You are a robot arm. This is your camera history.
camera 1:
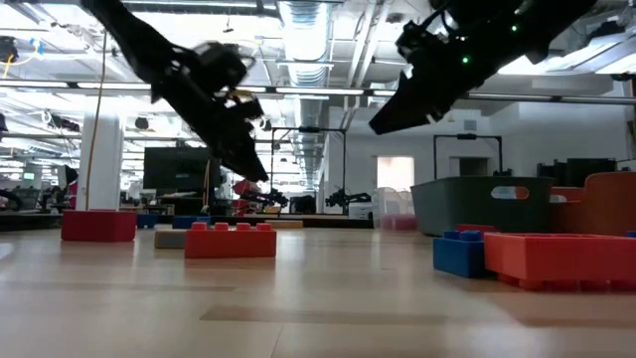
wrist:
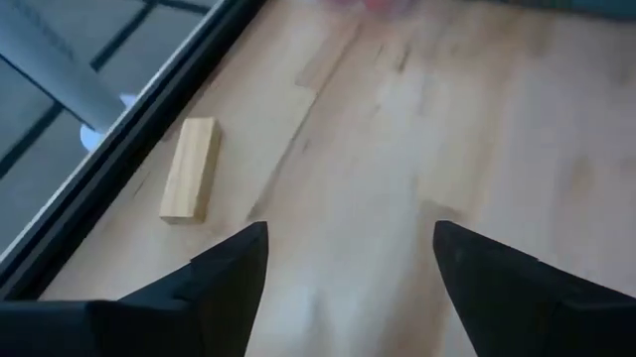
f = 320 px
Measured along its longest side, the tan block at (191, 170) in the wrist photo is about 3 inches.
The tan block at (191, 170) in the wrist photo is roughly 1 inch across.
